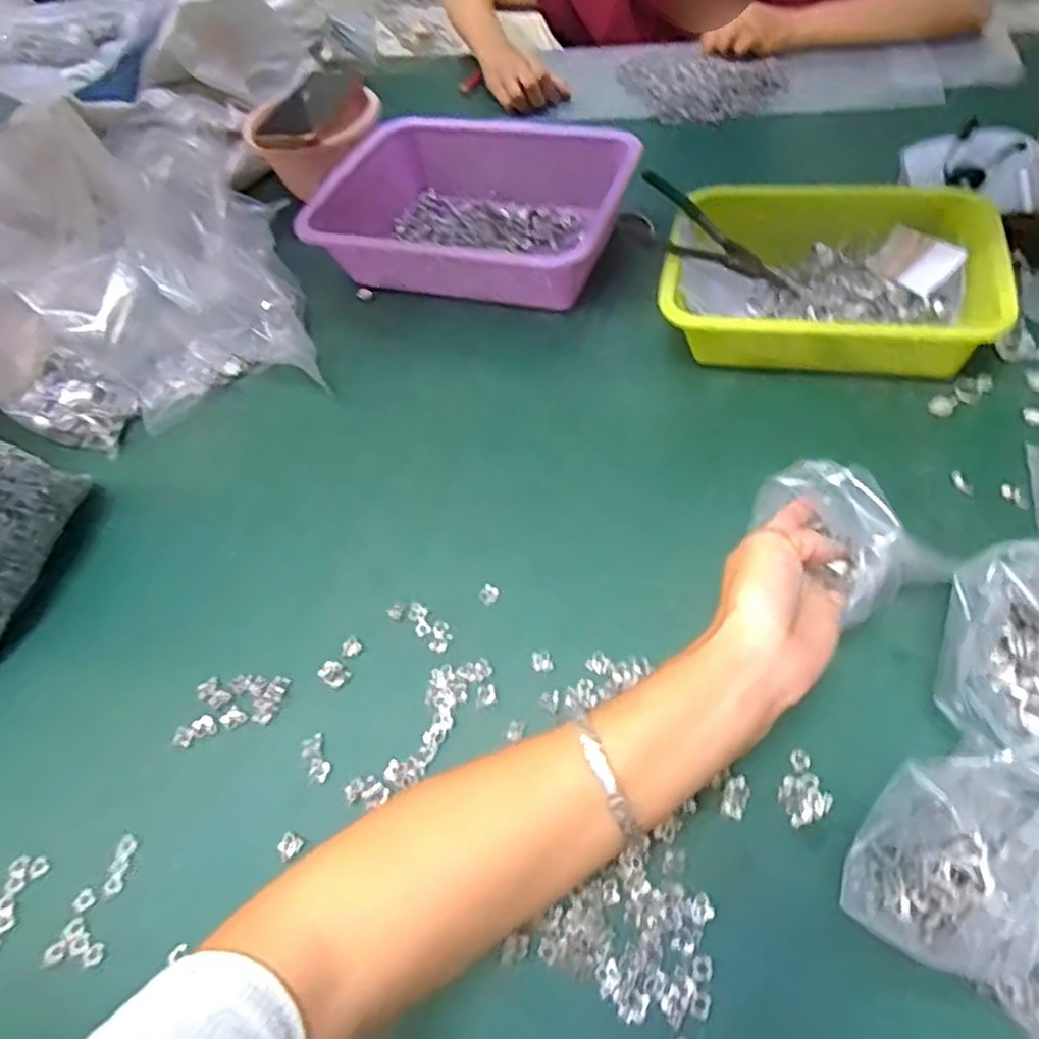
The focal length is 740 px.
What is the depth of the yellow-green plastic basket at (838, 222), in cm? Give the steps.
Opposite edges: (660, 272), (1018, 292)
Actual size ≈ 31.7 cm
Size in pixels = sqrt((1018 - 660)^2 + (292 - 272)^2) = 359 px
Distance from the camera = focal length * actual size / size in pixels = 740 * 31.7 / 359 = 65.3 cm
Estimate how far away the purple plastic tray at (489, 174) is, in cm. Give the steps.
Opposite edges: (316, 191), (615, 228)
Actual size ≈ 31.6 cm
Size in pixels = sqrt((615 - 316)^2 + (228 - 191)^2) = 301 px
Distance from the camera = focal length * actual size / size in pixels = 740 * 31.6 / 301 = 77.7 cm
